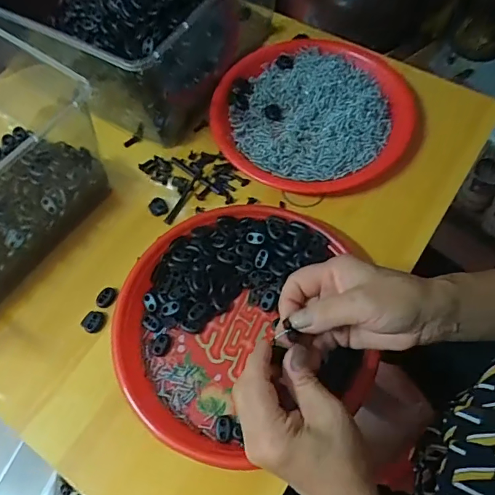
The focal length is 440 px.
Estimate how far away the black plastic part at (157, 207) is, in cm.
48.6
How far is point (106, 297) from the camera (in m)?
0.44
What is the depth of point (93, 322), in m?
0.43
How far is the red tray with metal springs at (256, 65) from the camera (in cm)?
51.6
